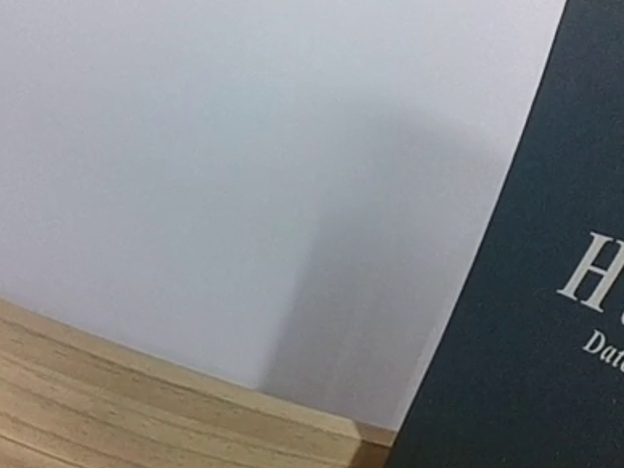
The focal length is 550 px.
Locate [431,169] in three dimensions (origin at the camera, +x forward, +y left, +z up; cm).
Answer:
(34.9, -7.7, 4.2)

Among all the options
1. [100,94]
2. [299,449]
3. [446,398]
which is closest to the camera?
[446,398]

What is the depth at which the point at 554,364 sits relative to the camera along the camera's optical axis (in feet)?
0.419

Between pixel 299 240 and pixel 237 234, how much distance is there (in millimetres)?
39

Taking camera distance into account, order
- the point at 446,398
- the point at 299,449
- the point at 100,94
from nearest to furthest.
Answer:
the point at 446,398 → the point at 299,449 → the point at 100,94

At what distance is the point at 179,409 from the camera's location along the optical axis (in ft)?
0.582

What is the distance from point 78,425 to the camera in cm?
16.7

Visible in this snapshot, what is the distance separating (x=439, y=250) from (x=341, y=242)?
0.222ft

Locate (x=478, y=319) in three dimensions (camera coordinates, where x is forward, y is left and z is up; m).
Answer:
(0.159, -0.050, -0.026)

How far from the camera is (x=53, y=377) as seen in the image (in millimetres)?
164

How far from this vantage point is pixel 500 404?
14.0 cm

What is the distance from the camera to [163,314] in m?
0.331

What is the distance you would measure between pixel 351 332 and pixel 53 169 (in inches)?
8.39

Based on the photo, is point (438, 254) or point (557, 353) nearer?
point (557, 353)

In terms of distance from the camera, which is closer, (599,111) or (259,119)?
(599,111)

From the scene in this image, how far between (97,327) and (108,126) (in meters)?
0.123

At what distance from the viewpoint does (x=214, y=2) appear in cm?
30.7

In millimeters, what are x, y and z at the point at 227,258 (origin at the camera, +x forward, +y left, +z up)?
(333, 51, -15)

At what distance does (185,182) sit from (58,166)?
0.078 metres

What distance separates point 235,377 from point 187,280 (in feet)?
0.233

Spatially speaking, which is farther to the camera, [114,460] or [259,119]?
[259,119]

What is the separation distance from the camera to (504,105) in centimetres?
35.2

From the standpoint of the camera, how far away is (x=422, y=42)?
1.099 ft
